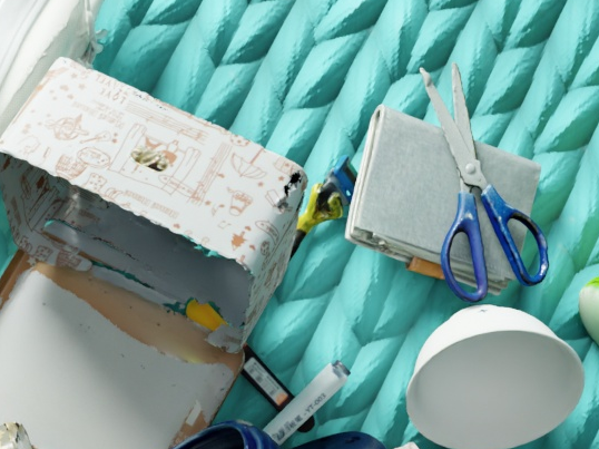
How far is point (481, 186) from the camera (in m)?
0.709
